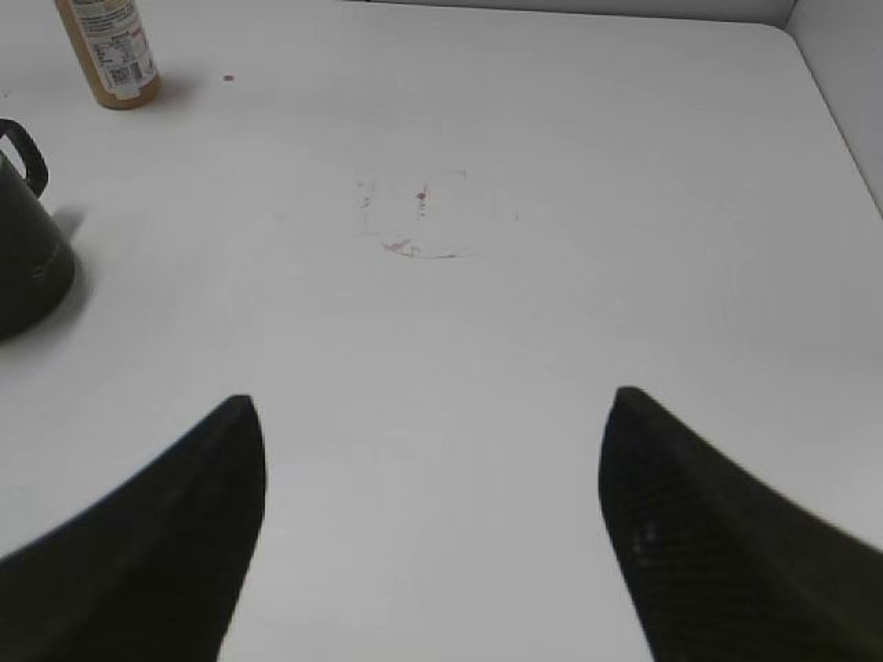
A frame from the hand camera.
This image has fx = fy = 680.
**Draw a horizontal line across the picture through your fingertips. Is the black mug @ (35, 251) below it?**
No.

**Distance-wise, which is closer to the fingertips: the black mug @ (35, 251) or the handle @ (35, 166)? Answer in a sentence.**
I'd say the black mug.

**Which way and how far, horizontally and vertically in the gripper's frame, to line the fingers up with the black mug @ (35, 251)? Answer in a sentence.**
Go 21.3 cm left and 5.3 cm down.

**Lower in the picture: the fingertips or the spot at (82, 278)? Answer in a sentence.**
In the picture, the fingertips appear lower than the spot at (82, 278).

